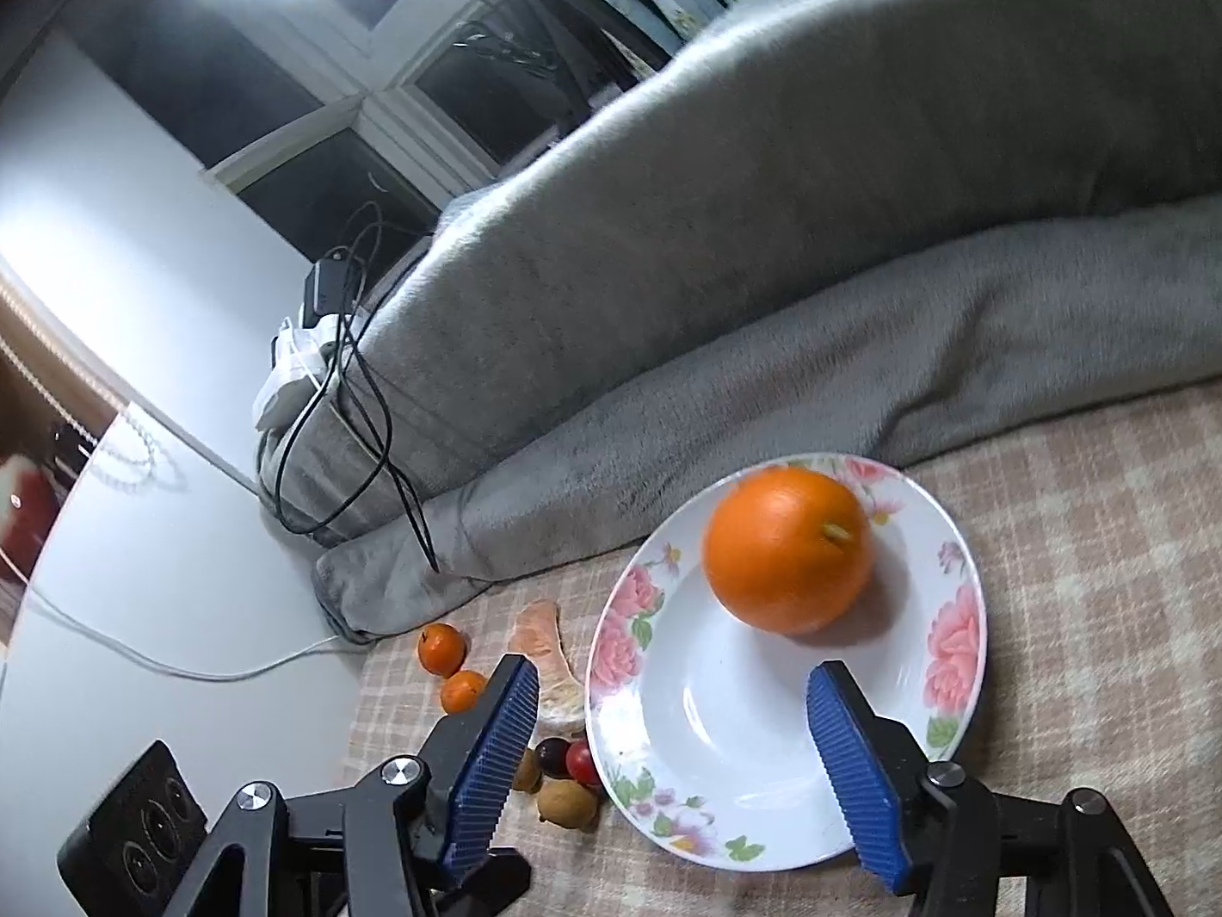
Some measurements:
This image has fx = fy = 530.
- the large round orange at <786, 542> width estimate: 62 millimetres
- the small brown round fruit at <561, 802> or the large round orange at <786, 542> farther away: the small brown round fruit
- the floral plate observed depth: 216 millimetres
